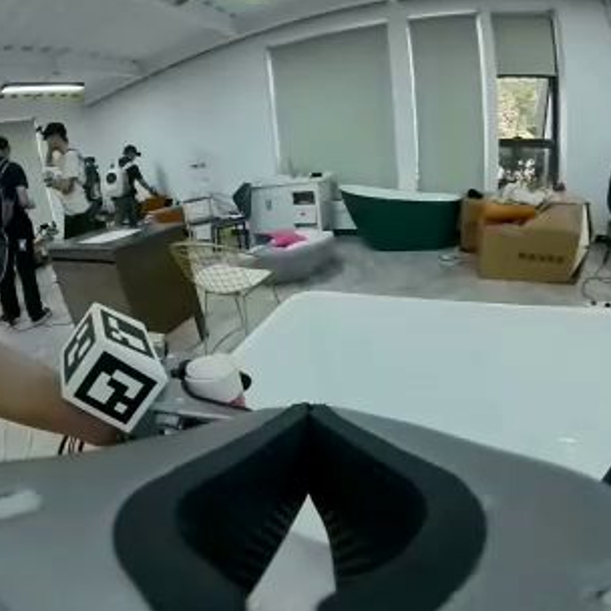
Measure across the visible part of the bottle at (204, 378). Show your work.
Actual span ≈ 5.8 cm
Endpoints: (183, 378), (242, 378)
Apparent span = 242 − 183 = 59 px
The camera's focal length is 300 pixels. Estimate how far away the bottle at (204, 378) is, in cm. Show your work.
Depth = focal length × actual span / apparent span = 300 × 5.8 / 59 = 29.5 cm
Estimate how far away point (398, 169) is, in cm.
325.5
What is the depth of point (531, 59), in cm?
241.8
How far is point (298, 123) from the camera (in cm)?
350.3
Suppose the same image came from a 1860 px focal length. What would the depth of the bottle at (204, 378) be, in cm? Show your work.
Depth = focal length × actual span / apparent span = 1860 × 5.8 / 59 = 182.8 cm
